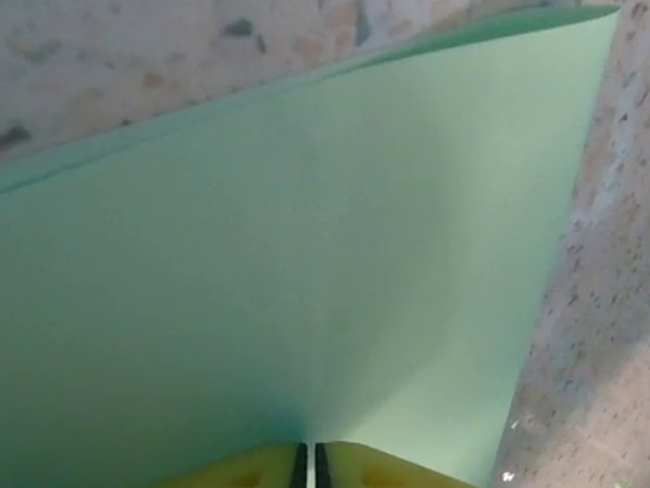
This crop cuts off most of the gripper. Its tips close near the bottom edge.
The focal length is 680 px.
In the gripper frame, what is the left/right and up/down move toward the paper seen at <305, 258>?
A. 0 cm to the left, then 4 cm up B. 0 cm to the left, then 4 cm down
A
